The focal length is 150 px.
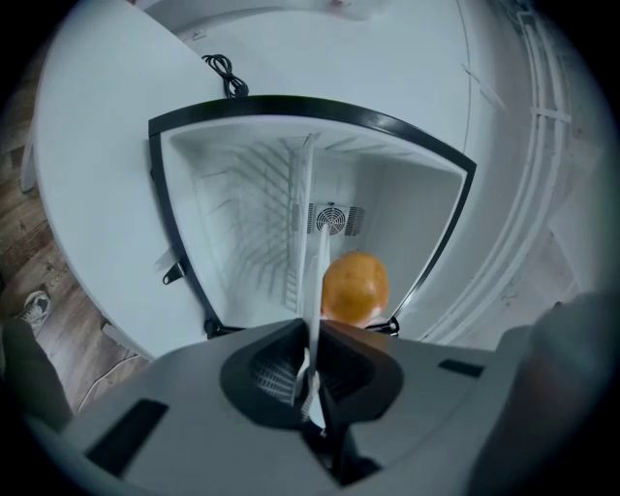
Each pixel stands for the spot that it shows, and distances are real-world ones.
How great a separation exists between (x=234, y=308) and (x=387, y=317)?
15.25 inches

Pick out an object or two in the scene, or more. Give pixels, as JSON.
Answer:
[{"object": "plate", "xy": [312, 282]}, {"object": "food", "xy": [355, 288]}, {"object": "wire shelf", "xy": [263, 209]}]

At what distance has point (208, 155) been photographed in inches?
7.52

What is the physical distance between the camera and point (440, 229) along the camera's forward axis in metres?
0.203

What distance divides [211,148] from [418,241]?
1.357ft

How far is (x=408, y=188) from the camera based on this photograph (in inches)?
10.46

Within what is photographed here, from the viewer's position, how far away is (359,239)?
441 millimetres

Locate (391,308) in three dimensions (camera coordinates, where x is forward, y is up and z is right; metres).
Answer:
(0.321, -0.151, 0.204)

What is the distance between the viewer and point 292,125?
0.395ft

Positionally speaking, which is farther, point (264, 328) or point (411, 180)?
point (411, 180)

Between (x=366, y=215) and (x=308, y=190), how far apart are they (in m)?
0.269

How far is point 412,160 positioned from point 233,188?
0.368 meters

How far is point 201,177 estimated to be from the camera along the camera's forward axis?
18.8 centimetres

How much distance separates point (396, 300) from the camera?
30.8 centimetres

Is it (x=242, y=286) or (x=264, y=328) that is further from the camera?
(x=242, y=286)

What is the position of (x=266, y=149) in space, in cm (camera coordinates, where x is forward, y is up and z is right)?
(28.4, 22.1, -9.6)

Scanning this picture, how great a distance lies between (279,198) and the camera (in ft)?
1.164

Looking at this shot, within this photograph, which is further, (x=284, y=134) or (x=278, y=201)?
(x=278, y=201)
